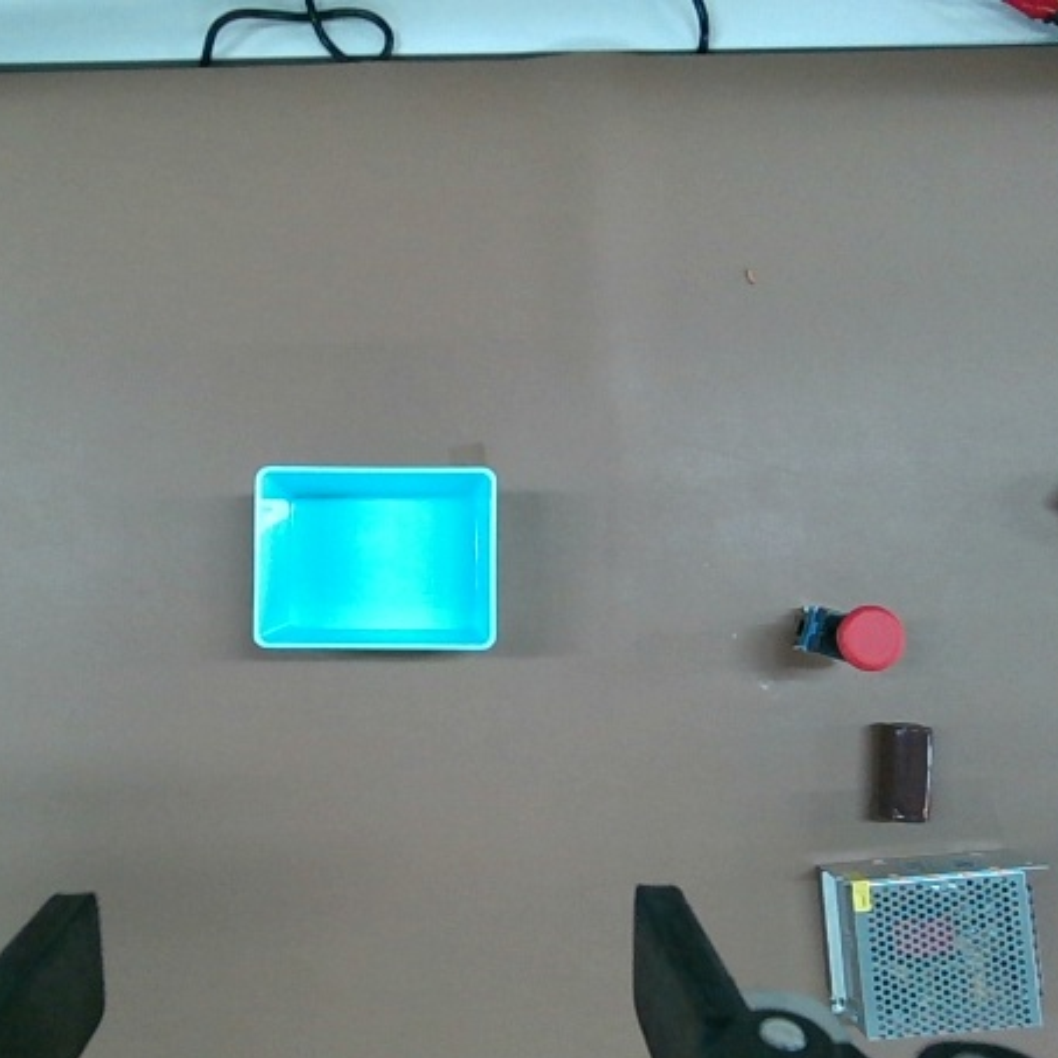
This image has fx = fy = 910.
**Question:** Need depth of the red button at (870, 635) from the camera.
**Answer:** 52.3 cm

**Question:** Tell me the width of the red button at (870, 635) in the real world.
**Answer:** 3.9 cm

